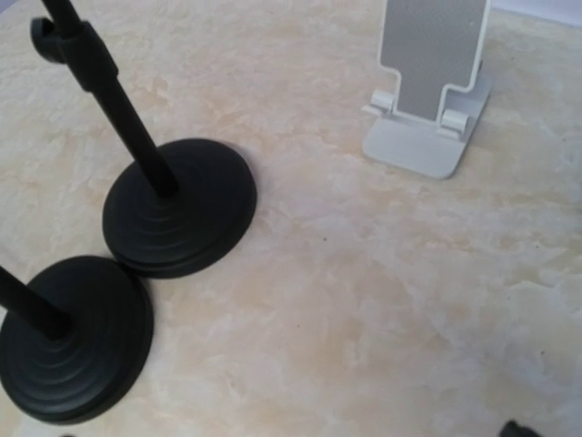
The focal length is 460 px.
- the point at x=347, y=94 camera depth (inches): 14.2
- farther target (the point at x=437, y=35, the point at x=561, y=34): point at x=561, y=34
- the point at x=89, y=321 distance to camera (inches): 10.5
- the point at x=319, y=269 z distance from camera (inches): 11.0
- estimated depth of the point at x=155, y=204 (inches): 12.1
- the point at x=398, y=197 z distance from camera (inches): 11.7
